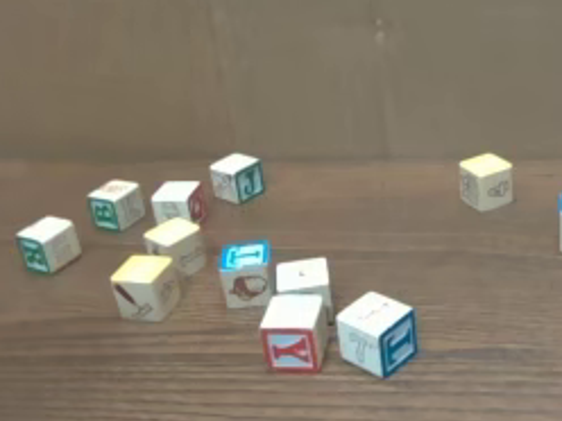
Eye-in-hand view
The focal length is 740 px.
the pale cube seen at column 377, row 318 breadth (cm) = 4.7
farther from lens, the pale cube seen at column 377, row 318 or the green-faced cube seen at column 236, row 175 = green-faced cube
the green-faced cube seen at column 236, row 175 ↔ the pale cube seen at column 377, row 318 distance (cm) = 24.1
